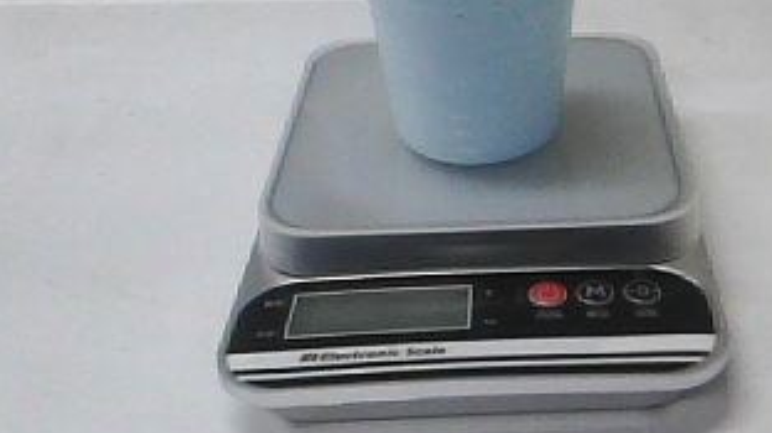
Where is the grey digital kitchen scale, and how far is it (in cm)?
(389, 280), 37.7 cm
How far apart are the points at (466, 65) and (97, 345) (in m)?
0.15
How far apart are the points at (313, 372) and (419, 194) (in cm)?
8.7
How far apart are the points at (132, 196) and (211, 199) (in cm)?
3.1
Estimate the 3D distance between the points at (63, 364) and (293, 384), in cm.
9.3
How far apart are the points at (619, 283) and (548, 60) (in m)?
0.08
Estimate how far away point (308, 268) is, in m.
0.38
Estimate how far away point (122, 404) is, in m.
0.36
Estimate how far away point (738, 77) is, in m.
0.56
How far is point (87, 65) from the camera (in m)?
0.58
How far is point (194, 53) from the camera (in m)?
0.59
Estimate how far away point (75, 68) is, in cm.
57.8
